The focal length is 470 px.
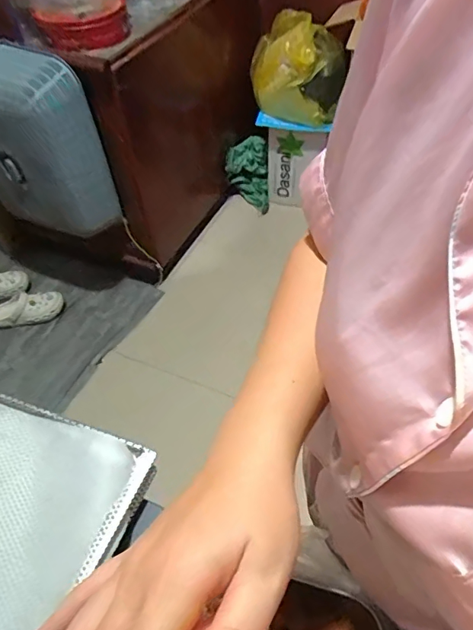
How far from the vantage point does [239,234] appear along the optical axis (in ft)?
6.60

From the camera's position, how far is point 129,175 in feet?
4.93

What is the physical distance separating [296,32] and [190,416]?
133.6 centimetres

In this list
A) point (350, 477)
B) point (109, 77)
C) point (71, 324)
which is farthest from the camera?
point (71, 324)

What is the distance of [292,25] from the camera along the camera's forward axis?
1564mm

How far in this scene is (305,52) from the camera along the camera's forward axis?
153.7 cm

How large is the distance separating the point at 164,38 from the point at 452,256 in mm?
1453

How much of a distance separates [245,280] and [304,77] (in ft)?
2.51

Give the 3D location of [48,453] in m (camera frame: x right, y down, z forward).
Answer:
(-0.194, 0.145, 0.493)

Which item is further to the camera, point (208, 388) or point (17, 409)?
point (208, 388)

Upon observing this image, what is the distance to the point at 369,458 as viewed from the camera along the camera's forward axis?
0.720 feet

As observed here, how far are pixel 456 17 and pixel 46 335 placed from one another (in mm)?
1743

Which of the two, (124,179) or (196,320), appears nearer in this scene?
(124,179)

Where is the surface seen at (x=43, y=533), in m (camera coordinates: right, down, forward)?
(-0.182, 0.207, 0.445)

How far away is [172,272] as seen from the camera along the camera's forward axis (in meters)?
1.84

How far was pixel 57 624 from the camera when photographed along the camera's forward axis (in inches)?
8.82

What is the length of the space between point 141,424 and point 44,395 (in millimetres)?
324

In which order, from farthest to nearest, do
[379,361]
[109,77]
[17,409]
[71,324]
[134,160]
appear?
[71,324]
[134,160]
[109,77]
[17,409]
[379,361]

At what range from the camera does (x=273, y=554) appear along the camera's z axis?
0.649 ft

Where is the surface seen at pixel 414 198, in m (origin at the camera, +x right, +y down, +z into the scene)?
(0.075, -0.048, 0.196)

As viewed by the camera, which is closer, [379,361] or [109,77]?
[379,361]

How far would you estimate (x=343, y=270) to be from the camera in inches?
8.83
